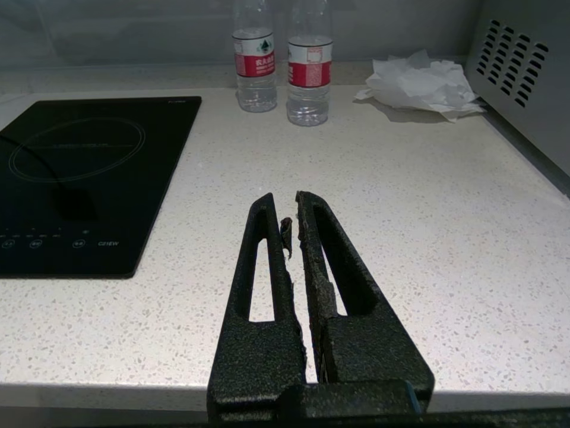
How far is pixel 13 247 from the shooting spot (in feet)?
1.207

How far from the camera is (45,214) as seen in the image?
1.342ft

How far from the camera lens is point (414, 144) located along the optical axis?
0.537 m

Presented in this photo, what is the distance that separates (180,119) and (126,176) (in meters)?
0.170

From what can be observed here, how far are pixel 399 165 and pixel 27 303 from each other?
1.426ft

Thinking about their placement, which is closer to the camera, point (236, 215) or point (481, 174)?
point (236, 215)

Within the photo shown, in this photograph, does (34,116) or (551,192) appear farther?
(34,116)

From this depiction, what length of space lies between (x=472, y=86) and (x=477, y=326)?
45.3 centimetres

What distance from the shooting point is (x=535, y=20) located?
1.585ft

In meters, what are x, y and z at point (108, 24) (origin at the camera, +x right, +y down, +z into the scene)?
(-0.315, -0.338, 0.659)

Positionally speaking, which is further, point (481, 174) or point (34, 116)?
point (34, 116)

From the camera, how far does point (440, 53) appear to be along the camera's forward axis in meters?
0.706

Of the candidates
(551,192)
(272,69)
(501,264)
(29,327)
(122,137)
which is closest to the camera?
(29,327)

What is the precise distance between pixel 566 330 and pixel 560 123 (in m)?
0.255

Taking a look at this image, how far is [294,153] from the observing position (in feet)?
1.705

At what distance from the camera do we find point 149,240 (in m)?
0.383

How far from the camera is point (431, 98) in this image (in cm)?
58.4

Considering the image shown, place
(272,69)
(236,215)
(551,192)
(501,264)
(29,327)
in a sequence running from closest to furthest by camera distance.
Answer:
(29,327) → (501,264) → (236,215) → (551,192) → (272,69)

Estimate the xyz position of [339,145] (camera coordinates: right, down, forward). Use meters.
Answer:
(0.074, -0.094, 0.536)

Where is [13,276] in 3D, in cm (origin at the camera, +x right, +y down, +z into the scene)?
(-25.5, 5.8, 33.9)

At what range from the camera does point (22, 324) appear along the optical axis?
0.995ft

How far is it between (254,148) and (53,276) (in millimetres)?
297

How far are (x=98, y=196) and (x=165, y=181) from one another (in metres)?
0.079
